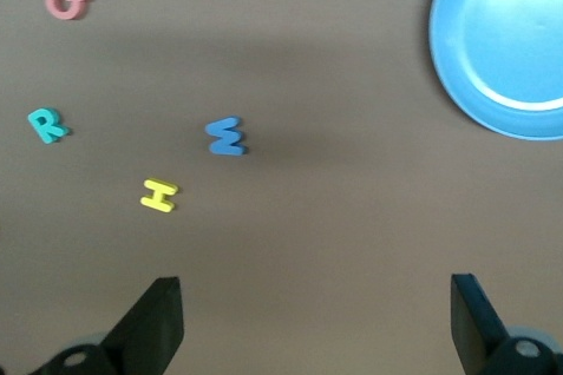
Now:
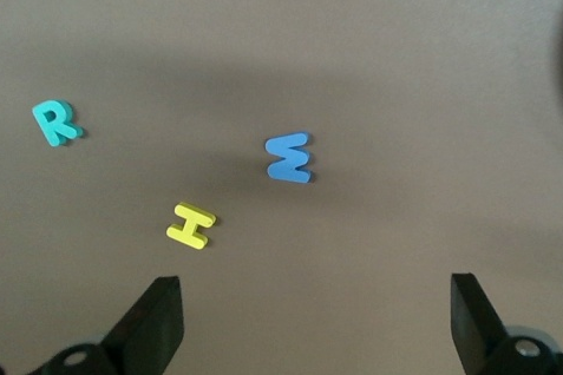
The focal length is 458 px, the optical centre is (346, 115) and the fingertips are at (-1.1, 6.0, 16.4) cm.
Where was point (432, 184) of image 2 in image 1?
[336, 146]
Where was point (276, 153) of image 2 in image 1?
[214, 134]
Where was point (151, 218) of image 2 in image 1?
[128, 192]
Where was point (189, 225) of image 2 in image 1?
[157, 195]
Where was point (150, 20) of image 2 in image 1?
[107, 40]
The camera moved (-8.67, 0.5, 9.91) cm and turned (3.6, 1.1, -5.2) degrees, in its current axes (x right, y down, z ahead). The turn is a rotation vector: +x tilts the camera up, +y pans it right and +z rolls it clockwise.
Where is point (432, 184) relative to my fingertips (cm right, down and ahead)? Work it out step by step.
Match in image 1: (336, 146)
Lens distortion: small
Corrected for the turn = (336, 146) rotated by (-3.6, -1.1, 5.2) degrees = (323, 174)
Shift in x = 323 - 432 = -109 px
Pixels from centre = 323 - 346 = -23 px
Depth = (focal length * move right - pixels from centre * move ahead) / shift = (458 * (-8.67) - (-23) * 9.91) / (-109) = (-3970.86 - (-227.93)) / (-109) = -3742.93 / (-109) = 34.3 cm
Right of the camera = (x - centre x) * depth / focal length = (432 - 346) * 34.3 / 458 = 6.4 cm
Down from the camera = (y - centre y) * depth / focal length = (184 - 115) * 34.3 / 458 = 5.2 cm
Offset = (right, down, depth) - fingertips = (6.4, 5.2, 34.3) - (-1.1, 6.0, 16.4) = (7.5, -0.8, 17.9) cm
Between the fingers? no
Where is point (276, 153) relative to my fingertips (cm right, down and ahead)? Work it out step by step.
Match in image 1: (214, 134)
Lens distortion: small
Corrected for the turn = (214, 134) rotated by (-3.6, -1.1, 5.2) degrees = (201, 151)
Shift in x = 201 - 276 = -75 px
Pixels from centre = 201 - 346 = -145 px
Depth = (focal length * move right - pixels from centre * move ahead) / shift = (458 * (-8.67) - (-145) * 9.91) / (-75) = (-3970.86 - (-1436.95)) / (-75) = -2533.91 / (-75) = 33.8 cm
Right of the camera = (x - centre x) * depth / focal length = (276 - 346) * 33.8 / 458 = -5.2 cm
Down from the camera = (y - centre y) * depth / focal length = (153 - 115) * 33.8 / 458 = 2.8 cm
Offset = (right, down, depth) - fingertips = (-5.2, 2.8, 33.8) - (-1.1, 6.0, 16.4) = (-4.1, -3.2, 17.4) cm
Between the fingers? no
